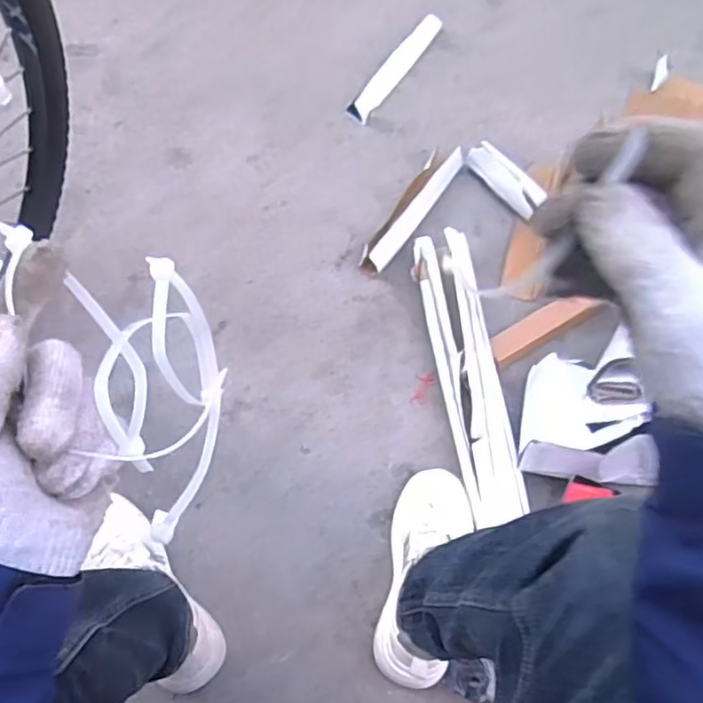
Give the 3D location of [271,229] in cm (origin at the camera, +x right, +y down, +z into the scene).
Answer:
(-13.3, -19.1, 108.6)

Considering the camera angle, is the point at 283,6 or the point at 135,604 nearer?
the point at 135,604

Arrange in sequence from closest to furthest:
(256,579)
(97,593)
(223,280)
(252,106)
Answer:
(97,593) < (256,579) < (223,280) < (252,106)

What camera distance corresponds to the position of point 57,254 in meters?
0.319

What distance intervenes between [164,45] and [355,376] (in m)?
0.694

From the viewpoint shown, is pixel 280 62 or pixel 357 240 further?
pixel 280 62

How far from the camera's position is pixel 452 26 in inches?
50.58

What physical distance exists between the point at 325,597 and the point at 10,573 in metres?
0.614

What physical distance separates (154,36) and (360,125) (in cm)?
40.4

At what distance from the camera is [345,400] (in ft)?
3.181

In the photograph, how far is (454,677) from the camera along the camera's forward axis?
0.791 meters

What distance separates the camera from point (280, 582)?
842 mm

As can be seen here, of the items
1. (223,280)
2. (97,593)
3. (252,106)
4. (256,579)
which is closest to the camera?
(97,593)

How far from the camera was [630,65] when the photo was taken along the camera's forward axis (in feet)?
4.198

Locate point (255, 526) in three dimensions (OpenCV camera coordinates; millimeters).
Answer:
(-134, 242, 878)

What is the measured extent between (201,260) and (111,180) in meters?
0.206

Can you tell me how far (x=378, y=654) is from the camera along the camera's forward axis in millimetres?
817

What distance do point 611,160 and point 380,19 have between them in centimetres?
109.7

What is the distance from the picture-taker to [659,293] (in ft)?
0.909

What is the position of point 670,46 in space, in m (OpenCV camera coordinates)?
(0.561, -0.533, 1.303)

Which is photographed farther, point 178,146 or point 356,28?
point 356,28

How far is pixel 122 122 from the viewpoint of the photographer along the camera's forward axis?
1.134 m

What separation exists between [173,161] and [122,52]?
0.794 feet
